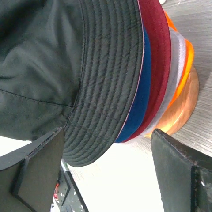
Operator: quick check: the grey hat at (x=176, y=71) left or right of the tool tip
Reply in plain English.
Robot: For alignment with the grey hat at (x=176, y=71), the direction of travel is right.
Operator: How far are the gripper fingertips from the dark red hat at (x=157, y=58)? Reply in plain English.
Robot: The gap between the jaw tips and the dark red hat at (x=157, y=58) is about 101 mm.
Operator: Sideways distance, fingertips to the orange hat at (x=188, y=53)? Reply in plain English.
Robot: The lateral shift required before the jaws line up with the orange hat at (x=188, y=53) is 93 mm to the right.
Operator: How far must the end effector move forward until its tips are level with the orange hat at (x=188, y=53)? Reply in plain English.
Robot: Moving straight along its axis, the tool tip reaches the level of the orange hat at (x=188, y=53) after 104 mm.
